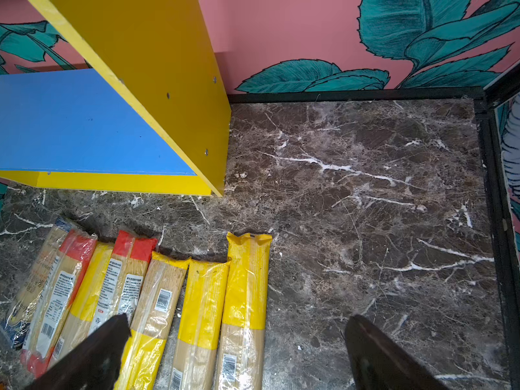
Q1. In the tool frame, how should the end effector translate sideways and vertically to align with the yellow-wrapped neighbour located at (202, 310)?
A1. left: 6.4 cm, then down: 27.1 cm

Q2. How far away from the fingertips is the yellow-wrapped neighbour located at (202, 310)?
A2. 35.6 cm

